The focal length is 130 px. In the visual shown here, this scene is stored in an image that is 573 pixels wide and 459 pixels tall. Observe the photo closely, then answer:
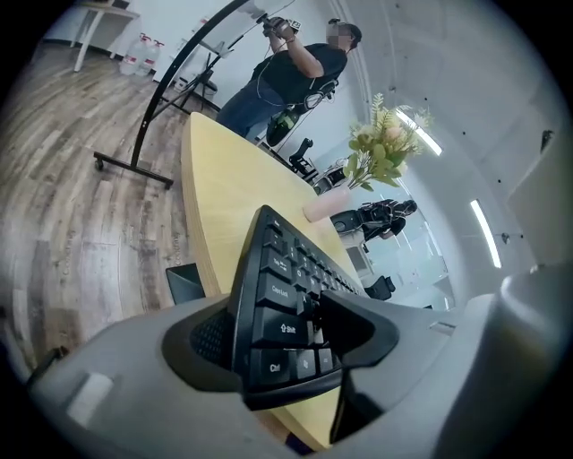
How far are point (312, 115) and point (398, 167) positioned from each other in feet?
12.72

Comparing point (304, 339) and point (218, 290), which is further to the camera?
point (218, 290)

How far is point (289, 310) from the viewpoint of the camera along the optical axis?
0.298 feet

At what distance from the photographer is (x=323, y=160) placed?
4.06m

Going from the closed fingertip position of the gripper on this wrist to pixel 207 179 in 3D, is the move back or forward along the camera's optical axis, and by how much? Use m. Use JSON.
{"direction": "forward", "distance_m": 0.040}

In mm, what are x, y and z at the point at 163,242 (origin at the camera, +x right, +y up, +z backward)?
(-789, -90, -689)

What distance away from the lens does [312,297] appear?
0.361 ft

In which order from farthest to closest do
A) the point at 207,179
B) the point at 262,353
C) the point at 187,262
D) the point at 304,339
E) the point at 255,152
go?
the point at 187,262 > the point at 255,152 > the point at 207,179 > the point at 304,339 > the point at 262,353

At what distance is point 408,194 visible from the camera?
277.2 cm

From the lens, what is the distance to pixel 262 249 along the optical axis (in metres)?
0.11

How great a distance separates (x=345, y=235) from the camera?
80.72 inches

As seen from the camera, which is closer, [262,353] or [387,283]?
[262,353]

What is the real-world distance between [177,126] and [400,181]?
15.541 ft

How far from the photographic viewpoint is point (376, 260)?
295.2 cm

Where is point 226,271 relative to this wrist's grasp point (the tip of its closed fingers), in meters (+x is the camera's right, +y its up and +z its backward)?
(-0.065, 0.013, -0.008)

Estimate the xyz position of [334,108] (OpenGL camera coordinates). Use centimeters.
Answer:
(128.9, 321.1, -281.2)

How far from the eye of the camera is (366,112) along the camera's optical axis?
2.78m

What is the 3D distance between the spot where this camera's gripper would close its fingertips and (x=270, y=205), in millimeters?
172

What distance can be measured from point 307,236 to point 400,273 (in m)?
3.76

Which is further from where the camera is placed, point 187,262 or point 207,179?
point 187,262

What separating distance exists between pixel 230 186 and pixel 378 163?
0.29 meters

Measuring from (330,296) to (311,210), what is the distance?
0.28 m

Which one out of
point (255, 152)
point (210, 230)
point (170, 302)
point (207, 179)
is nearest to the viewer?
point (210, 230)

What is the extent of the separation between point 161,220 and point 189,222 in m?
0.96

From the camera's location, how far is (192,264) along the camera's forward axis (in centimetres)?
76.9

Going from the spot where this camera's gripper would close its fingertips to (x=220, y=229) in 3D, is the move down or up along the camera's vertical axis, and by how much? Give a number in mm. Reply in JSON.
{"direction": "up", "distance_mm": 52}

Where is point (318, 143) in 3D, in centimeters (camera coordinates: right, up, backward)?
(101.4, 268.9, -382.9)
